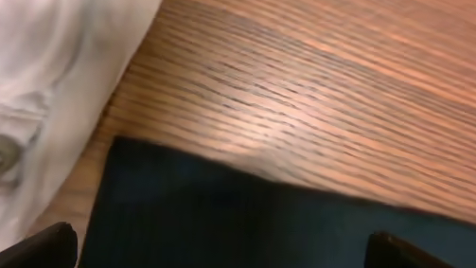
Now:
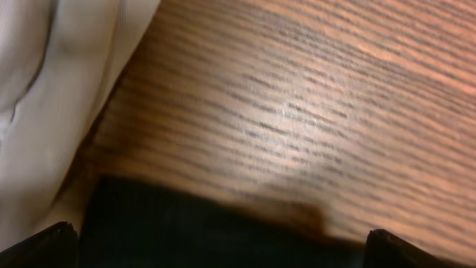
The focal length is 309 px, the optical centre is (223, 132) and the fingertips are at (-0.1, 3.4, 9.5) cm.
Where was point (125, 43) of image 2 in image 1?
[134, 37]
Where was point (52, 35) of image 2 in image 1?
[86, 32]
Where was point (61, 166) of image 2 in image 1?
[91, 124]
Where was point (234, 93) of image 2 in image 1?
[213, 76]
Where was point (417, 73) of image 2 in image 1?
[349, 60]
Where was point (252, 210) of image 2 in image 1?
[227, 162]
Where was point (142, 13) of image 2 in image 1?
[145, 15]
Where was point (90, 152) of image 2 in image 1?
[107, 121]
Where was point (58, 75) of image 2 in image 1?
[89, 61]
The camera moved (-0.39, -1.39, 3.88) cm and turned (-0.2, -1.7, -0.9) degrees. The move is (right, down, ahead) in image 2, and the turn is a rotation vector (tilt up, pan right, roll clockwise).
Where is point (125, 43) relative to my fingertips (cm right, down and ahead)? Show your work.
In image 1: (134, 37)
Lens distortion: small
Corrected for the turn = (134, 37) rotated by (0.2, 1.7, 0.9) degrees = (145, 35)
Parallax in x = 145 - 125 = 20 px
Pixels from centre = 145 - 223 = -78 px
Depth = (focal length * move right - pixels from centre * move ahead) / parallax = (309 * (-0.39) - (-78) * 3.88) / 20 = (-120.51 - (-302.64)) / 20 = 182.13 / 20 = 9.1 cm
Right of the camera = (x - centre x) * depth / focal length = (125 - 223) * 9.1 / 309 = -2.9 cm
Down from the camera = (y - centre y) * depth / focal length = (43 - 132) * 9.1 / 309 = -2.6 cm
Offset = (right, down, depth) - fingertips = (-2.9, -2.6, 9.1) - (-0.1, 3.4, 9.5) = (-2.8, -6.0, -0.4) cm
Between the fingers? no
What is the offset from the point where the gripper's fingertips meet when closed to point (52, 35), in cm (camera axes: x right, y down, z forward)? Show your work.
In image 1: (86, 32)
Lens distortion: small
Corrected for the turn = (86, 32) rotated by (0.2, 1.7, 0.9) degrees = (98, 30)
Parallax in x = 98 - 52 = 46 px
Pixels from centre = 98 - 223 = -125 px
Depth = (focal length * move right - pixels from centre * move ahead) / parallax = (309 * (-0.39) - (-125) * 3.88) / 46 = (-120.51 - (-485)) / 46 = 364.49 / 46 = 7.9 cm
Right of the camera = (x - centre x) * depth / focal length = (52 - 223) * 7.9 / 309 = -4.4 cm
Down from the camera = (y - centre y) * depth / focal length = (35 - 132) * 7.9 / 309 = -2.5 cm
Offset = (right, down, depth) - fingertips = (-4.4, -2.5, 7.9) - (-0.1, 3.4, 9.5) = (-4.3, -5.9, -1.6) cm
Between the fingers? no
